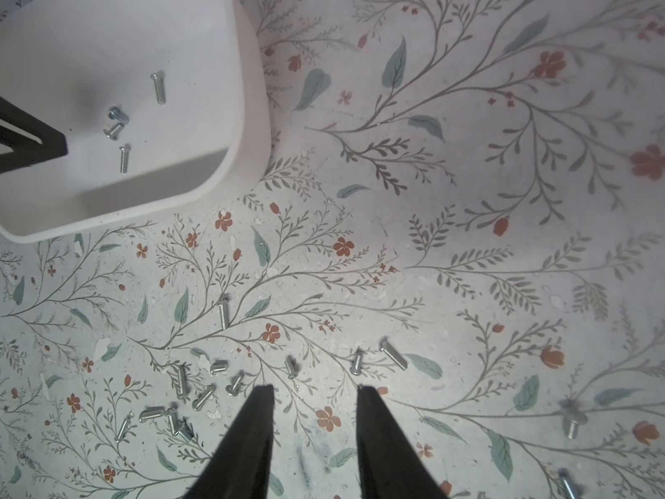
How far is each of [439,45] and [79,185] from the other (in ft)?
1.122

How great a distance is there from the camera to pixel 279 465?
22.8 cm

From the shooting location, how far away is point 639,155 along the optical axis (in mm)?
169

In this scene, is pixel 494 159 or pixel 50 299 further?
pixel 50 299

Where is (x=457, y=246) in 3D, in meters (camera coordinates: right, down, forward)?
(0.082, -0.002, 0.192)

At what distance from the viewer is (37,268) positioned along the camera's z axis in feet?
0.944

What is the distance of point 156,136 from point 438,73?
236 mm

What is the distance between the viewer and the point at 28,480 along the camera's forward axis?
30.1cm

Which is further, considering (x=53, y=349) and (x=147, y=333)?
(x=53, y=349)

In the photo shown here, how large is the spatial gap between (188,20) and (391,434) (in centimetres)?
29.3

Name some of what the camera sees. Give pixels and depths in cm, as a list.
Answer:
- leafy desktop [479, 259]: 19.0 cm

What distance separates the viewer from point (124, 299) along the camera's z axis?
0.854 ft

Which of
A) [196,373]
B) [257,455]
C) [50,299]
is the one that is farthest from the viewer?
[50,299]

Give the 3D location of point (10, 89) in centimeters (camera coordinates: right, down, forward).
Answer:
(-28.0, -12.9, 22.0)

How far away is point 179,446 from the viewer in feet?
0.821

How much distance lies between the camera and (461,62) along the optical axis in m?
0.188

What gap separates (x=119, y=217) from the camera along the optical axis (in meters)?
0.174

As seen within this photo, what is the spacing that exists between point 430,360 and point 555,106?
0.548ft
